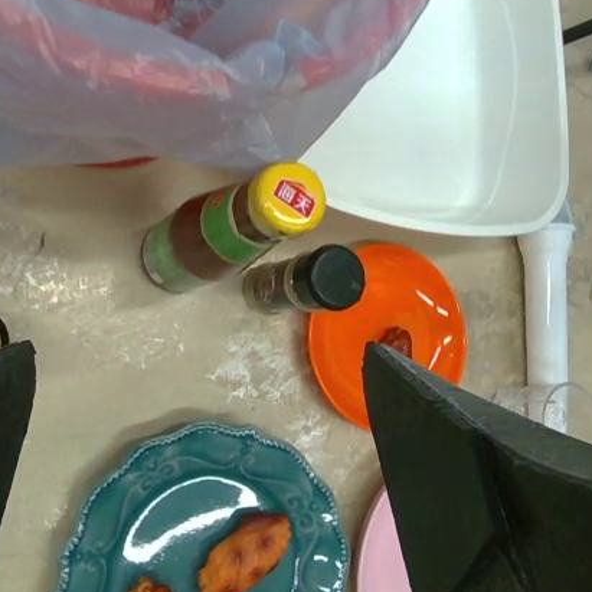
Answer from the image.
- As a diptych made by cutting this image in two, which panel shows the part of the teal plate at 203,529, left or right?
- Left.
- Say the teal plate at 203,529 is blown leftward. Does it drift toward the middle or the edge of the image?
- The edge.
